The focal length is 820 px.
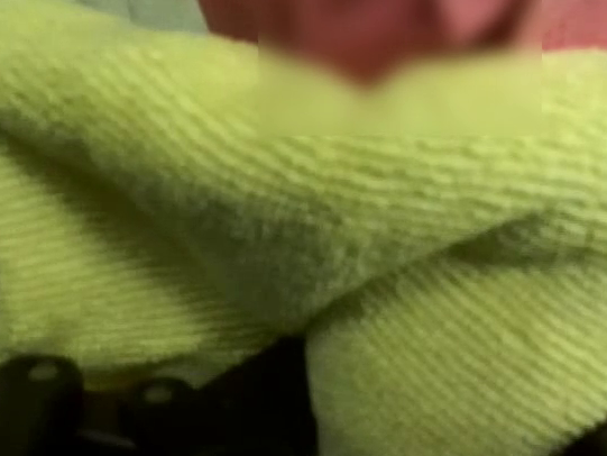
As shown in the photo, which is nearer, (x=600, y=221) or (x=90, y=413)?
(x=600, y=221)

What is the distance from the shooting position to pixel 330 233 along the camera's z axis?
10.2 cm

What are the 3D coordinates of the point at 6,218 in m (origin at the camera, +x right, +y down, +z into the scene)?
(-0.046, -0.001, 0.124)

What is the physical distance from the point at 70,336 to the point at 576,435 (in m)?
0.075

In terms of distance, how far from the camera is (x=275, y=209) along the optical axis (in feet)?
0.334

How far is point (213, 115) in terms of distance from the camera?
4.04 inches

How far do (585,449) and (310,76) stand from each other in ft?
0.202

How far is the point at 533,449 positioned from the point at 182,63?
6.8cm

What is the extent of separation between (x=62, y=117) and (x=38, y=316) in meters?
0.035

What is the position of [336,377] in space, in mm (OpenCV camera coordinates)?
(4, 21, 117)

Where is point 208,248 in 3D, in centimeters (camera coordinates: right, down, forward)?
(-1.3, 0.3, 11.5)

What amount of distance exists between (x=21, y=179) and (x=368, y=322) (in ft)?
0.185

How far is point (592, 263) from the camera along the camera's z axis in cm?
10.2

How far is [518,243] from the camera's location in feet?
0.336

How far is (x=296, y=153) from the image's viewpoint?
9.9 centimetres

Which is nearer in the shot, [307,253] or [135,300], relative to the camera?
[307,253]

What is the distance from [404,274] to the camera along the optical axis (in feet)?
0.364

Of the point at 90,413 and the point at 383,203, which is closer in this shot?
the point at 383,203

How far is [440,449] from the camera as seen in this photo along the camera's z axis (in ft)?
0.369

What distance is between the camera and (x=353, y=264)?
10.6 centimetres
